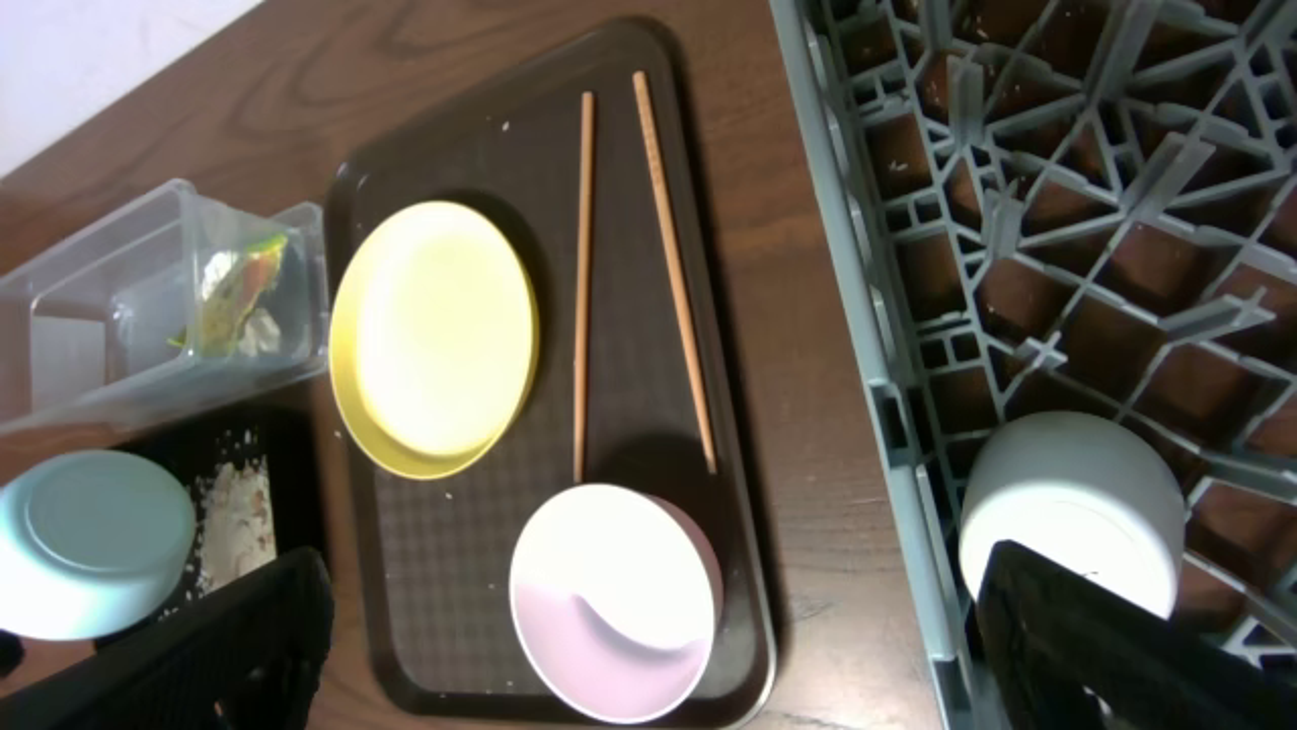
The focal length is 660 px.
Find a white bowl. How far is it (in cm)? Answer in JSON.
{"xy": [96, 507], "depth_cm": 39.7}
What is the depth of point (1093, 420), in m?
0.232
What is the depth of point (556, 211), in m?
0.419
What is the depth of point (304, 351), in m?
0.511
